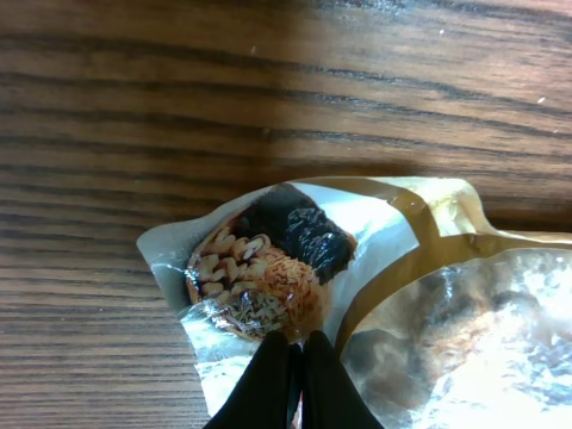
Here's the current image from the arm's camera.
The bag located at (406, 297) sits 87 millimetres from the camera.
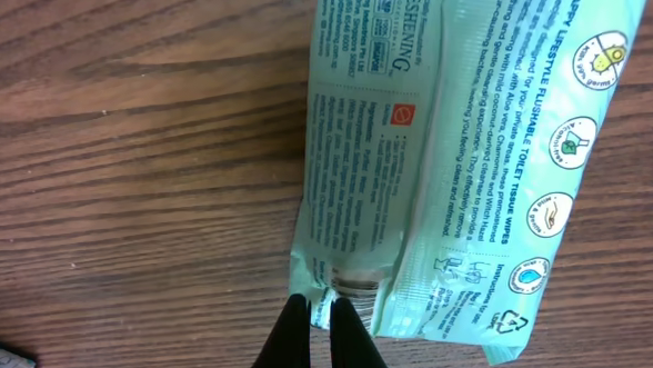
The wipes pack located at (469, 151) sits 79 millimetres from the camera.
